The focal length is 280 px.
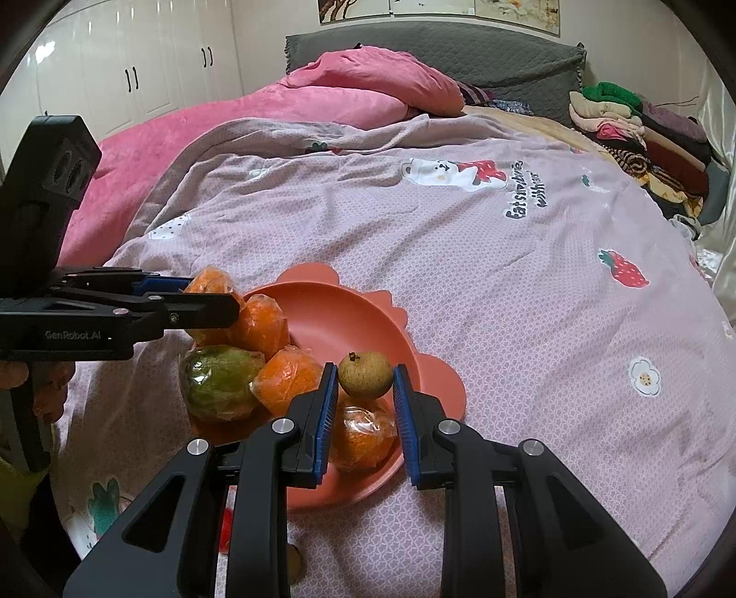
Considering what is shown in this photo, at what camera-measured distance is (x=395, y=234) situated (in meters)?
0.241

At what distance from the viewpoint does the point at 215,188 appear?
33.6 cm

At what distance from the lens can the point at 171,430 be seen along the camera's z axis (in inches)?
5.29

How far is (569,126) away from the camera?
114.3 cm

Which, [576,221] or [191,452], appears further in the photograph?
[576,221]

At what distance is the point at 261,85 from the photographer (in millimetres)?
1903

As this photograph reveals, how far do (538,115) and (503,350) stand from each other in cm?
186.3

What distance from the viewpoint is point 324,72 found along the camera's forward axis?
611 millimetres

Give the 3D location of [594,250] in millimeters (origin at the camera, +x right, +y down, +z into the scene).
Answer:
(244, -57, 222)

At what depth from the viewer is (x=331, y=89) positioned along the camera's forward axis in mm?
498

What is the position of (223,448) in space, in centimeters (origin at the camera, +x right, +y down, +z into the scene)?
(-4.2, 4.4, 6.9)

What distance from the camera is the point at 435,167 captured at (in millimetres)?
360

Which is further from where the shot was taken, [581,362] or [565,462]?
[581,362]

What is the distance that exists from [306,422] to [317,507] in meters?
0.053

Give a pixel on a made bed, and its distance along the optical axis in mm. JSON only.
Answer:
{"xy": [460, 239], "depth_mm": 237}

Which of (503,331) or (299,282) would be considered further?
(299,282)

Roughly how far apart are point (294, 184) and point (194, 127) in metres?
0.230

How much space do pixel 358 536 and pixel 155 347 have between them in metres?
0.193
